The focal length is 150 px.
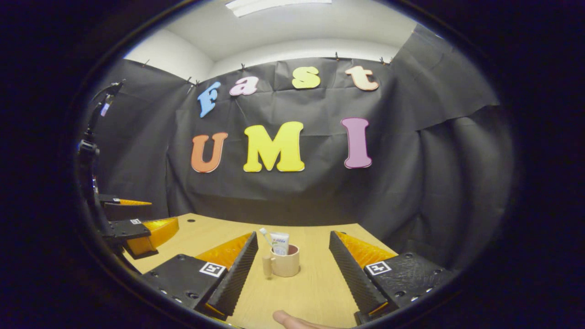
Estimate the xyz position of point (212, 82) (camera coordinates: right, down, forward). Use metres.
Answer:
(-0.815, -0.973, 1.042)

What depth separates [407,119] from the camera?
68.1cm

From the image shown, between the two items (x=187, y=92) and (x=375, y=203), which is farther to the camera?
(x=187, y=92)

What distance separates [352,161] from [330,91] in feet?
1.814

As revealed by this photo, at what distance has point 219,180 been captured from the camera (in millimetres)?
835

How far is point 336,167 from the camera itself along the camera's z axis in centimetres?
73.0

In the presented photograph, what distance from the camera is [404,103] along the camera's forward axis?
684 mm

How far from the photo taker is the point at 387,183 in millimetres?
697

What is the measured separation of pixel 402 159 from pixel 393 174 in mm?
114

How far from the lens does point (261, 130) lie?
83.7 centimetres

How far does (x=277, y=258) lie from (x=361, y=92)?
1043 mm

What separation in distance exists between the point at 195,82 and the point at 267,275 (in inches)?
77.33

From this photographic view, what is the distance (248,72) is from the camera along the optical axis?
98.5cm

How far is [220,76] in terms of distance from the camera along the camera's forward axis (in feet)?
3.402

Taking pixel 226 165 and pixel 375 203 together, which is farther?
pixel 226 165

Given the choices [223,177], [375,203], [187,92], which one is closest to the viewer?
[375,203]

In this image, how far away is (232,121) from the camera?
2.962 feet

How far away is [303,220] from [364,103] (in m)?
0.862

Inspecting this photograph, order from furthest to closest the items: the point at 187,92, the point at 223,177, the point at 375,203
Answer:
the point at 187,92
the point at 223,177
the point at 375,203

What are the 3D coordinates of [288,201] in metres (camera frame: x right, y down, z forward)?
(-0.037, 0.196, 0.768)

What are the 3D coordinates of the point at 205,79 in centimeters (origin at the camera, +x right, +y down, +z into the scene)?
(-103.1, -116.6, 114.7)

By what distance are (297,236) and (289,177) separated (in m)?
0.336

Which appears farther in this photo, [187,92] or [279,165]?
[187,92]
